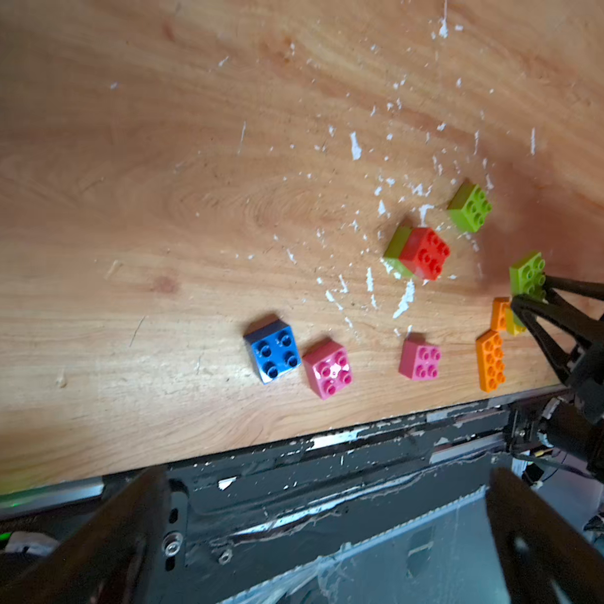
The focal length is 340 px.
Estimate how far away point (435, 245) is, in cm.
27.8
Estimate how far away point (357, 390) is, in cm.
31.1
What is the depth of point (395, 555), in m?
0.37
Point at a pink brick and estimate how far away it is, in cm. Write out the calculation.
Pixel: (328, 363)
Endpoints: (316, 348), (340, 389)
Span in pixels = √((340 - 316)² + (389 - 348)²) = 48 px
Real span ≈ 3.7 cm
Depth = focal length · real span / span in pixels = 340 · 3.7 / 48 = 26.2 cm
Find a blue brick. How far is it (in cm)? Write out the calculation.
Pixel: (275, 353)
Endpoints: (263, 327), (284, 372)
Span in pixels = √((284 - 263)² + (372 - 327)²) = 50 px
Real span ≈ 3.5 cm
Depth = focal length · real span / span in pixels = 340 · 3.5 / 50 = 23.8 cm
